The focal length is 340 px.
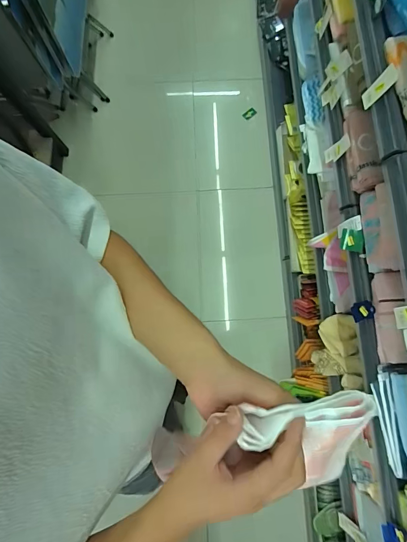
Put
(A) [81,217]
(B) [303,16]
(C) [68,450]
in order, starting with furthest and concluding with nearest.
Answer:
(B) [303,16], (A) [81,217], (C) [68,450]

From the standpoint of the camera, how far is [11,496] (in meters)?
0.239

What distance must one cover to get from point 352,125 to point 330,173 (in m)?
0.227

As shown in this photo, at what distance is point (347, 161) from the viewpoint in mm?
795

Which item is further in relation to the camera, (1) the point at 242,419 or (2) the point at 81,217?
(2) the point at 81,217

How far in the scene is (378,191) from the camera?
2.287 feet

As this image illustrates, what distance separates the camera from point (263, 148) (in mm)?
1984

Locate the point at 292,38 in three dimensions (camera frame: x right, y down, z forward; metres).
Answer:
(0.381, -0.983, 1.333)

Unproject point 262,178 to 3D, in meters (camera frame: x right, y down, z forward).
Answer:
(0.394, -0.601, 2.094)

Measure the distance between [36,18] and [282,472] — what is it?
147.7 cm

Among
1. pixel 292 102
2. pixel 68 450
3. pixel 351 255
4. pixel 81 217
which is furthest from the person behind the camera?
pixel 292 102

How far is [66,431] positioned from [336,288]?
0.911 meters

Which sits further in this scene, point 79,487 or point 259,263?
point 259,263

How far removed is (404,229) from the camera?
1.804 feet

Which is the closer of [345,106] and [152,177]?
[345,106]

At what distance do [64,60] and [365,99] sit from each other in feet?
4.138

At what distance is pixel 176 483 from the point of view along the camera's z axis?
31.6 cm

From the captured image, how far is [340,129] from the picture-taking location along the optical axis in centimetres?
84.6

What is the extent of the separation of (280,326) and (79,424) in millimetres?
1316

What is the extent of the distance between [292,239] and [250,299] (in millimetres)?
400

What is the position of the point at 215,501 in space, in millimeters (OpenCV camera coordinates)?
(13, 195, 296)

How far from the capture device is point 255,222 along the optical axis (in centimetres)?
167.1

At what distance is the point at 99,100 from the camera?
1.793 meters
